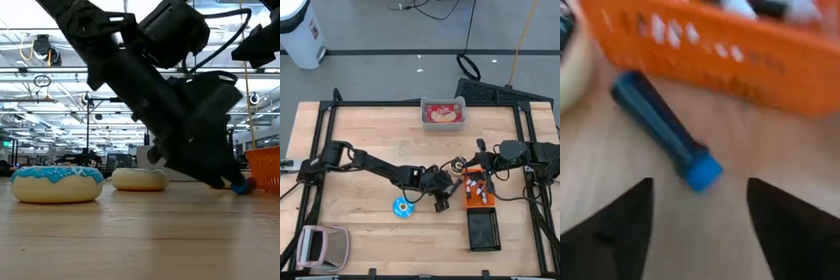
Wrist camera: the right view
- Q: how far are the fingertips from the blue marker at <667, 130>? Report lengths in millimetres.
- roughly 28 mm
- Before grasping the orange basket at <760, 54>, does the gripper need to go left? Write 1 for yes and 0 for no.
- 0
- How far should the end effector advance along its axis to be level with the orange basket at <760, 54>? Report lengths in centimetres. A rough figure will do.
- roughly 1 cm
